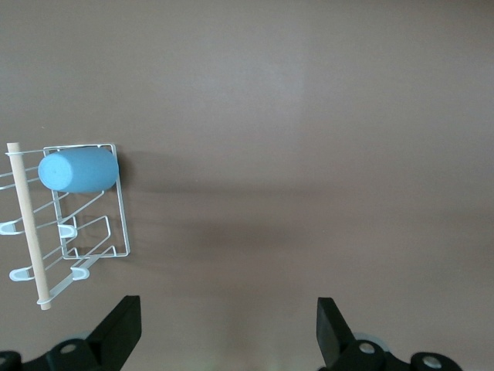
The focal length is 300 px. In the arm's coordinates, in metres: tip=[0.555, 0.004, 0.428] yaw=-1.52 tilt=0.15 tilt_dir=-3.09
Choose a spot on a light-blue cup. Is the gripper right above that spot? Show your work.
Light-blue cup: at (85, 169)
Where the gripper would land: (243, 168)
Offset right in the image ≈ -0.237 m
Offset up in the image ≈ 0.027 m
Image right, in the arm's axes = (cos(yaw), sin(yaw)) = (cos(-1.52), sin(-1.52)) = (0.051, -0.999)
Image up, in the arm's axes = (-sin(yaw), cos(yaw)) = (0.999, 0.051)
Move = offset right × image right + offset up × image up = -0.237 × (0.051, -0.999) + 0.027 × (0.999, 0.051) = (0.015, 0.238) m
New position = tip + move = (0.555, 0.004) + (0.015, 0.238) = (0.570, 0.242) m
Length of the move = √(0.015² + 0.238²) = 0.238 m
Lined up (within 0.02 m)? 0.238 ≥ 0.02, so no
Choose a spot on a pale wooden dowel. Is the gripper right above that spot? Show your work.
Pale wooden dowel: at (16, 158)
Where the gripper would land: (243, 168)
Offset right in the image ≈ -0.297 m
Offset up in the image ≈ 0.051 m
Image right, in the arm's axes = (cos(yaw), sin(yaw)) = (cos(-1.52), sin(-1.52)) = (0.051, -0.999)
Image up, in the arm's axes = (-sin(yaw), cos(yaw)) = (0.999, 0.051)
Move = offset right × image right + offset up × image up = -0.297 × (0.051, -0.999) + 0.051 × (0.999, 0.051) = (0.036, 0.299) m
New position = tip + move = (0.555, 0.004) + (0.036, 0.299) = (0.591, 0.303) m
Length of the move = √(0.036² + 0.299²) = 0.301 m
Lined up (within 0.02 m)? 0.301 ≥ 0.02, so no
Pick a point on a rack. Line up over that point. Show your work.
Rack: at (69, 228)
Where the gripper would land: (243, 168)
Offset right in the image ≈ -0.258 m
Offset up in the image ≈ -0.057 m
Image right, in the arm's axes = (cos(yaw), sin(yaw)) = (cos(-1.52), sin(-1.52)) = (0.051, -0.999)
Image up, in the arm's axes = (-sin(yaw), cos(yaw)) = (0.999, 0.051)
Move = offset right × image right + offset up × image up = -0.258 × (0.051, -0.999) + (-0.057) × (0.999, 0.051) = (-0.070, 0.255) m
New position = tip + move = (0.555, 0.004) + (-0.070, 0.255) = (0.485, 0.259) m
Length of the move = √((-0.070)² + 0.255²) = 0.264 m
Already lined up (within 0.02 m)? 0.264 ≥ 0.02, so no
